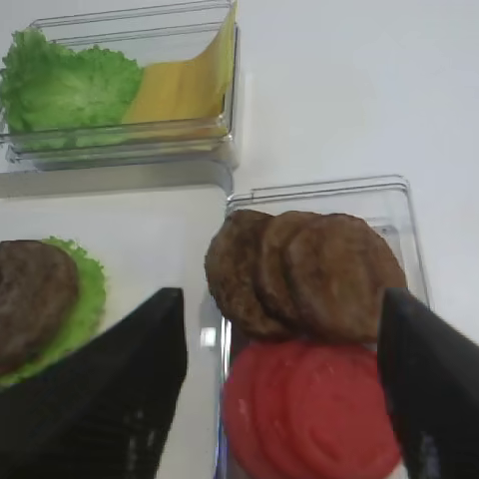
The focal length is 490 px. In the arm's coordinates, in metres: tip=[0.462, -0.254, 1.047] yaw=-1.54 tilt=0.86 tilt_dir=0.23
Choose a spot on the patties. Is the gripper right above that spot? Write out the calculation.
Patties: at (301, 269)
Going straight down, the gripper lands at: (353, 409)
Gap right in the picture ≈ -0.025 m
Gap up in the picture ≈ 0.081 m
Picture right, in the arm's axes = (cos(yaw), sin(yaw)) = (cos(-1.54), sin(-1.54)) = (0.031, -1.000)
Picture up, in the arm's axes = (-sin(yaw), cos(yaw)) = (1.000, 0.031)
Move = gap right × picture right + gap up × picture up = -0.025 × (0.031, -1.000) + 0.081 × (1.000, 0.031) = (0.080, 0.028) m
New position = tip + move = (0.462, -0.254) + (0.080, 0.028) = (0.542, -0.226) m
Length of the move = √(0.080² + 0.028²) = 0.085 m
Lined up (within 0.02 m)? 0.085 ≥ 0.02, so no
